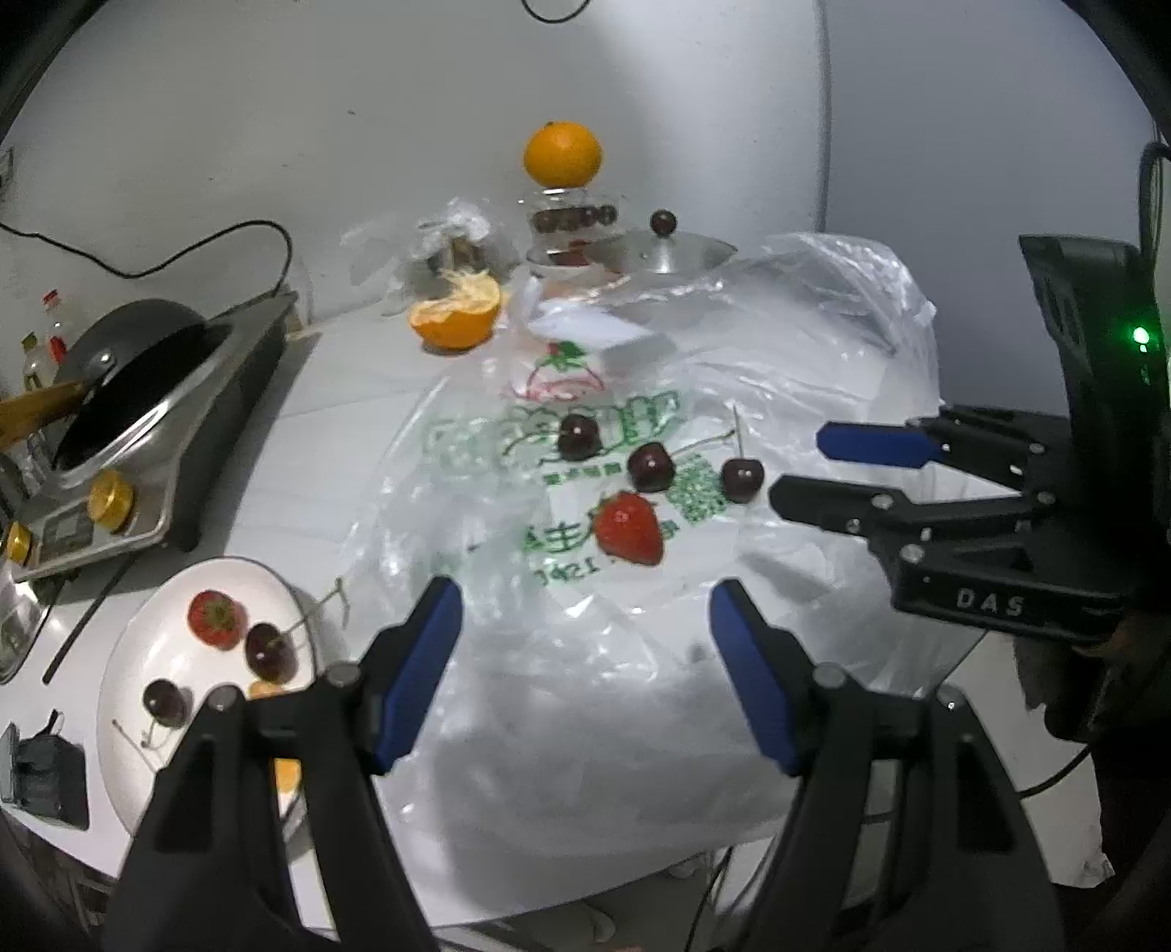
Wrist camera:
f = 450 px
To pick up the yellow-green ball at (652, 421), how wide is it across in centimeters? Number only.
not visible
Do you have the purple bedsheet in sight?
no
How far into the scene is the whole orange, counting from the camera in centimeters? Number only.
42.5
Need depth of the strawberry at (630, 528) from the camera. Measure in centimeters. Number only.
21.8
